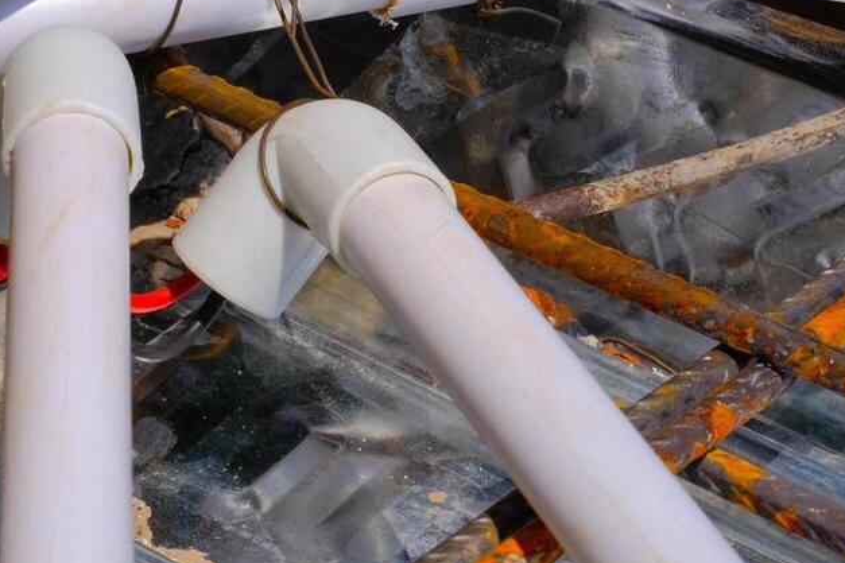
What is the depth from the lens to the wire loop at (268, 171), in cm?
208.2
